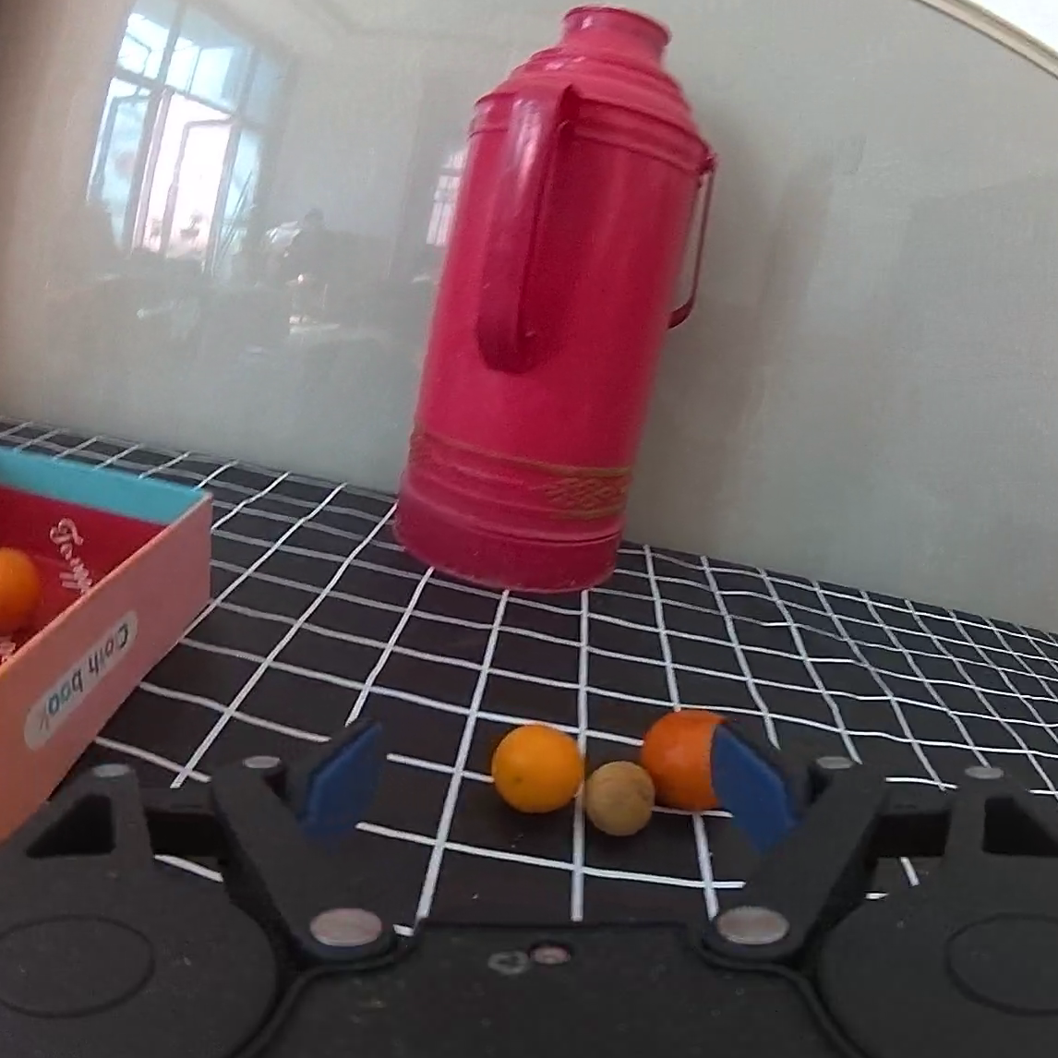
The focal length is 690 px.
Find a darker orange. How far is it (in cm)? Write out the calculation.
Location: (681, 758)
Opposite edges: (677, 809), (683, 710)
Size in pixels = √((683 − 677)² + (809 − 710)²) = 99 px
Real size ≈ 3.7 cm
Distance from the camera = focal length × real size ÷ size in pixels = 690 × 3.7 ÷ 99 = 25.8 cm
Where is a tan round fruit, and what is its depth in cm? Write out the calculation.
Location: (619, 799)
Opposite edges: (583, 799), (655, 799)
Size in pixels = 655 − 583 = 72 px
Real size ≈ 2.5 cm
Distance from the camera = focal length × real size ÷ size in pixels = 690 × 2.5 ÷ 72 = 24.0 cm
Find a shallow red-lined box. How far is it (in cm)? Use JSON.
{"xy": [107, 624], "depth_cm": 20.2}
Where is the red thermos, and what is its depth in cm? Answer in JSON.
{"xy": [559, 310], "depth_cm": 33.8}
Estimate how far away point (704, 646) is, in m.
0.380
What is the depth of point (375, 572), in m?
0.379
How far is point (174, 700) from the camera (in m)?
0.237
